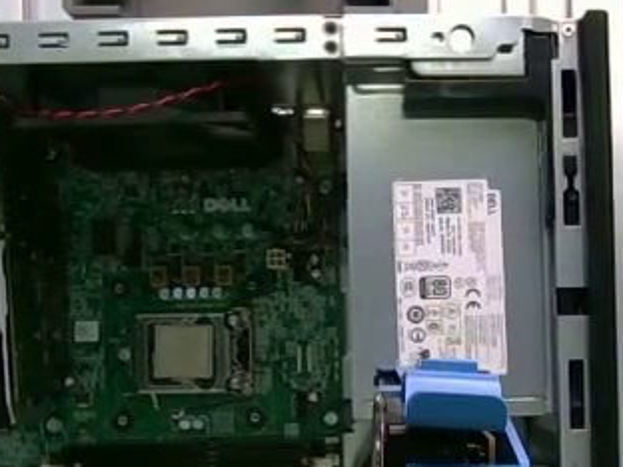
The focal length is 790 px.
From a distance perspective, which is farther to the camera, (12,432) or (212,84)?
(12,432)

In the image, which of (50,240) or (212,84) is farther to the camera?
(50,240)

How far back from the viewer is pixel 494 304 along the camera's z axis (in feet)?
0.998

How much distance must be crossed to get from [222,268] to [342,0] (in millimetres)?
172

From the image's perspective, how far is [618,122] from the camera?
0.469 metres

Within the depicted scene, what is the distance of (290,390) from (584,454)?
0.197 m

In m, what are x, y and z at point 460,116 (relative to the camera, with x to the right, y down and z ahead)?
(0.059, -0.045, 0.315)

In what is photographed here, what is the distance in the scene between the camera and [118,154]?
37.3cm

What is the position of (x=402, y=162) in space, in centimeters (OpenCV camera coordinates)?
(3.6, -2.7, 31.5)

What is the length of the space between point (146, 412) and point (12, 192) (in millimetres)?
137

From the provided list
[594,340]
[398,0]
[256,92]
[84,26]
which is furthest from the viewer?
[398,0]

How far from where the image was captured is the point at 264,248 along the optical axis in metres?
0.456

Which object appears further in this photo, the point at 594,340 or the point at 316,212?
the point at 316,212

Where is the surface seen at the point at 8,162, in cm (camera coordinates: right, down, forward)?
(-14.6, -3.3, 40.7)

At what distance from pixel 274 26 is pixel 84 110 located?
8.4 cm

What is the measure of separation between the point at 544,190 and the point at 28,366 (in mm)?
264

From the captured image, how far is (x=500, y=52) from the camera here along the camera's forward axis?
30.3cm

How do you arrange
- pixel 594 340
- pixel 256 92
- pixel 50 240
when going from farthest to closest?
pixel 50 240 → pixel 256 92 → pixel 594 340

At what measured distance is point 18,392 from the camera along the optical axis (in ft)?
1.282

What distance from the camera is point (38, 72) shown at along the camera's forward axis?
12.66 inches

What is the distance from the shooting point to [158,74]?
31.7cm

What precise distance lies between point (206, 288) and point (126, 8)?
0.165 metres

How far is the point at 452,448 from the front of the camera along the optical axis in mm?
130
